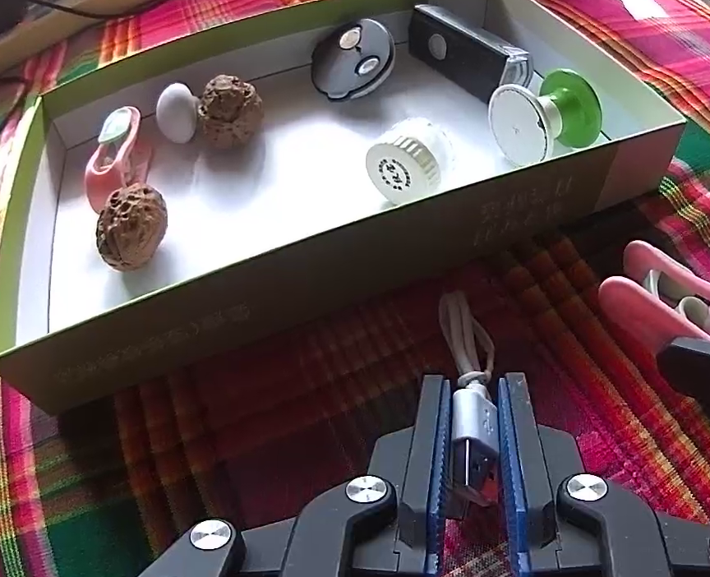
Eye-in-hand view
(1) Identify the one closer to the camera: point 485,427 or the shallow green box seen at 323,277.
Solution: Point 485,427.
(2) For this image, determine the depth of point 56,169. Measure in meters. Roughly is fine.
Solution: 0.21 meters.
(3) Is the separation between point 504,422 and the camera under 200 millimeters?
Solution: Yes.
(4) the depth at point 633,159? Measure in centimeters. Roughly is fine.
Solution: 15 centimeters.
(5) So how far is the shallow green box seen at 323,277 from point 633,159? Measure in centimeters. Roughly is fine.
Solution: 11 centimeters.
